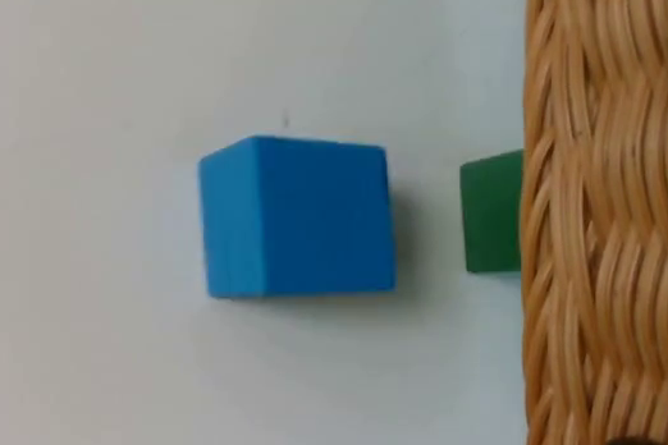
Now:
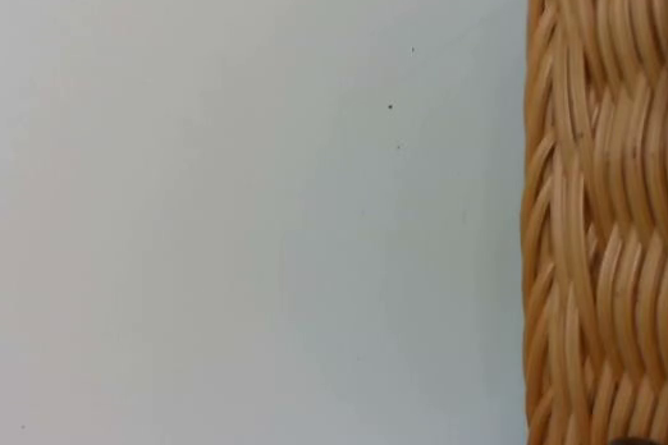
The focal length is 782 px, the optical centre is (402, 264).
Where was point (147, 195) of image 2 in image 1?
out of view
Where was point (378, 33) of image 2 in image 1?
out of view
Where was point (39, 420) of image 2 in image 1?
out of view
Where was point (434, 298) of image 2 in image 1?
out of view
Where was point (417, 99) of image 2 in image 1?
out of view
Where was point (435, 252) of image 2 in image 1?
out of view
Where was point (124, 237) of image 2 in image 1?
out of view
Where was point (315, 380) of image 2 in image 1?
out of view
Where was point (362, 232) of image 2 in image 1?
out of view
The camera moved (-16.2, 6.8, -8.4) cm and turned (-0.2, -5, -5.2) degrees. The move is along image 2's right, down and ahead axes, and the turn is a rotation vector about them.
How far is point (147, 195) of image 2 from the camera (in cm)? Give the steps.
In image 1: out of view, so can't triangulate
Depth by eye ≈ 26.9 cm
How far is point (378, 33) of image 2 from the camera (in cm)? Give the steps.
In image 1: out of view, so can't triangulate
Depth by eye ≈ 31.2 cm
